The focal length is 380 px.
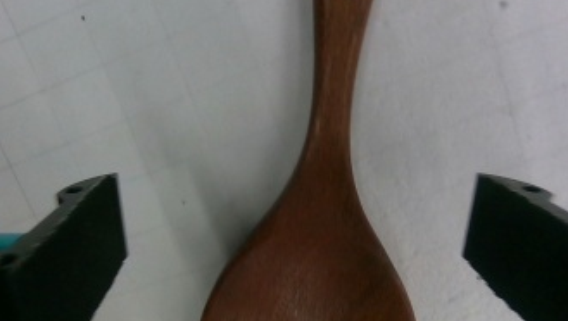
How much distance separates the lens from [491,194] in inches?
3.62

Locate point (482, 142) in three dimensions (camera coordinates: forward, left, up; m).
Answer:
(0.127, -0.064, 0.006)

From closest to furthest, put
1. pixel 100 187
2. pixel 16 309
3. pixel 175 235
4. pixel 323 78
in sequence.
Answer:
pixel 16 309 < pixel 100 187 < pixel 323 78 < pixel 175 235

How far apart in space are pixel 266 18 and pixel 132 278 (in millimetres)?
103

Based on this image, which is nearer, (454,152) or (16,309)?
(16,309)

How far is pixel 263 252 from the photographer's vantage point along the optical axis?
0.116 metres

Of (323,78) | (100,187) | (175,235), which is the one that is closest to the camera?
(100,187)

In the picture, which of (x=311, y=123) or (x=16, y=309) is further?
(x=311, y=123)

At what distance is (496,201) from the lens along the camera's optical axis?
9.0cm

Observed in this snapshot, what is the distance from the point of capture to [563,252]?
7.3 centimetres

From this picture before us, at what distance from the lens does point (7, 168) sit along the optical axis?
127 millimetres

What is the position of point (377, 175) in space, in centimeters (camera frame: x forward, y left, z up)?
(12.8, -3.1, -0.5)

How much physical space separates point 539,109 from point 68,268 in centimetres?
13.8

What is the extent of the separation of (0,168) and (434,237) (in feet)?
0.510

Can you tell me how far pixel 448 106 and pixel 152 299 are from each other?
0.123 meters

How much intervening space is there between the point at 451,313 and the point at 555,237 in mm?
74

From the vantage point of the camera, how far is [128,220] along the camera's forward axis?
0.130 metres

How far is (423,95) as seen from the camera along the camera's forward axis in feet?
0.407

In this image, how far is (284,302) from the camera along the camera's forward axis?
0.120 metres

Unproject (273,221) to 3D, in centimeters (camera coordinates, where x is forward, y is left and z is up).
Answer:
(11.5, 0.3, -1.9)

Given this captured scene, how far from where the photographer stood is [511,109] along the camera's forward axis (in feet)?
0.410

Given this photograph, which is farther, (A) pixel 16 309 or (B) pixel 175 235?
(B) pixel 175 235

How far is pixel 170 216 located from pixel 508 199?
0.330 ft
